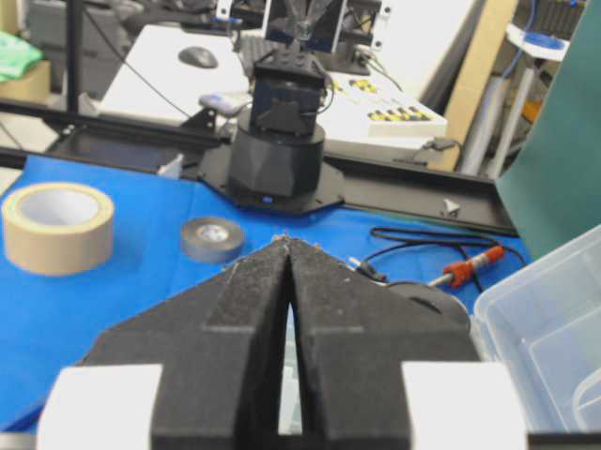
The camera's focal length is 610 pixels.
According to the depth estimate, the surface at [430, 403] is 8 cm from the camera.
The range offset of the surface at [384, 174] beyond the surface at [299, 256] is 81 cm.
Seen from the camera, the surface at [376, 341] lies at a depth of 9 cm.
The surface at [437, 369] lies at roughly 8 cm from the camera.
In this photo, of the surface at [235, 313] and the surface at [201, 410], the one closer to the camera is the surface at [201, 410].
